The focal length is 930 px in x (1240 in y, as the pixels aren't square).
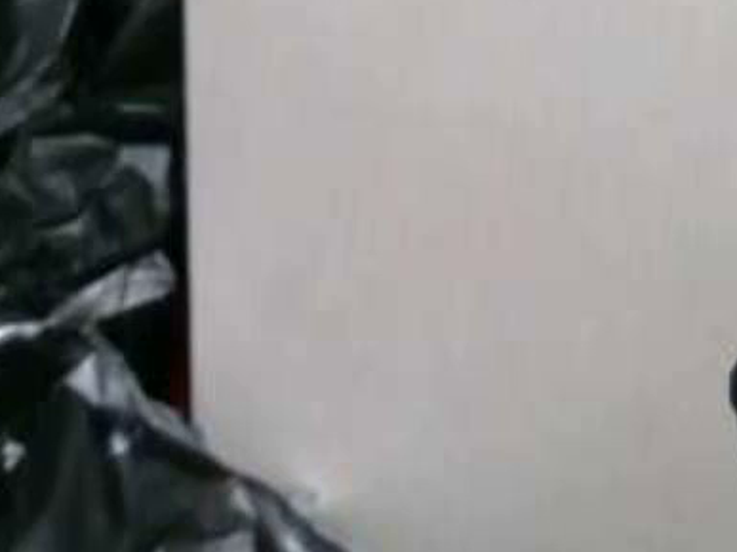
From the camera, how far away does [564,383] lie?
0.512 metres

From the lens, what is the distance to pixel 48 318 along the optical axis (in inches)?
18.89

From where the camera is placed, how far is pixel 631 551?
0.540 meters

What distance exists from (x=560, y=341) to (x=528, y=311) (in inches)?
0.83

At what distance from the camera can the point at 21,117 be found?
0.514 meters

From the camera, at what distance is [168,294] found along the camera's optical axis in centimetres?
54.3

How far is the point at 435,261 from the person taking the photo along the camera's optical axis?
505 millimetres

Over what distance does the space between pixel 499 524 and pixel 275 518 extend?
172 millimetres

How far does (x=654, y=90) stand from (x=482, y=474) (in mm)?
190

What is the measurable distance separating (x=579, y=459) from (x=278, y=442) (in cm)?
17.8

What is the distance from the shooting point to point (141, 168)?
524mm

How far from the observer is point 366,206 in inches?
19.81

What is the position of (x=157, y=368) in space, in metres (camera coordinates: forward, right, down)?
(0.559, -0.131, 0.043)

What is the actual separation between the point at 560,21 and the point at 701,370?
0.503 ft

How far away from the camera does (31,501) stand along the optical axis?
1.323ft

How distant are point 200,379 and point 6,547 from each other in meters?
0.195

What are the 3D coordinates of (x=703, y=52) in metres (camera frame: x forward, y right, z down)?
(0.438, 0.146, -0.073)

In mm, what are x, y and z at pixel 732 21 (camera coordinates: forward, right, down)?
(431, 156, -82)
